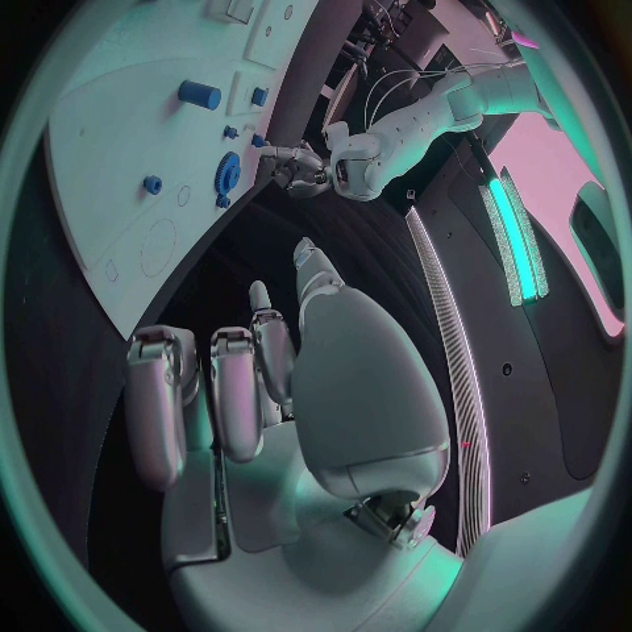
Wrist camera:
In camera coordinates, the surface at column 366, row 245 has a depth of 130.7 cm.
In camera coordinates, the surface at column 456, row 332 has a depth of 128.7 cm.
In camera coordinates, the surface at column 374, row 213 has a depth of 183.0 cm.
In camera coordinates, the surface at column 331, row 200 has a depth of 132.3 cm.
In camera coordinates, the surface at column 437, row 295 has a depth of 162.5 cm.
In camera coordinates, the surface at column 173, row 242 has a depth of 19.0 cm.
